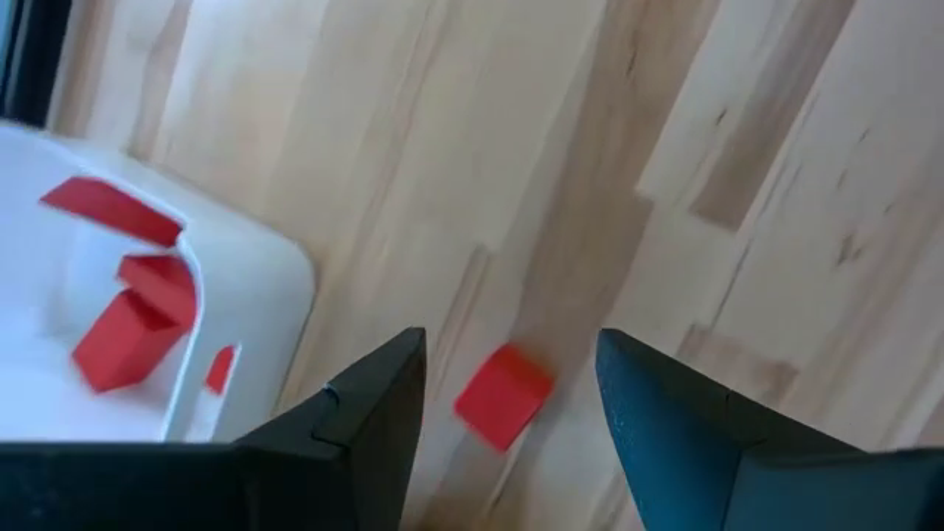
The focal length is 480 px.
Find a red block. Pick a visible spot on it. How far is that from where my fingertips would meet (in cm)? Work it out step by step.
Where the fingertips would meet: pixel (519, 353), depth ≈ 11.0 cm
Red block: pixel (502, 397), depth ≈ 20.1 cm
Ahead = object depth - fingertip depth = 20.1 - 11.0 = 9.1 cm
Right of the fingertips ≈ 0.1 cm
Down from the fingertips ≈ 3.4 cm
Total distance = sqrt(ahead^2 + right^2 + down^2) = sqrt(9.1^2 + 0.1^2 + 3.4^2) = 9.7 cm
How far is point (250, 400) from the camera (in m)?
0.251
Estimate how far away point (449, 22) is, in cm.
22.5
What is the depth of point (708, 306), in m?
0.199
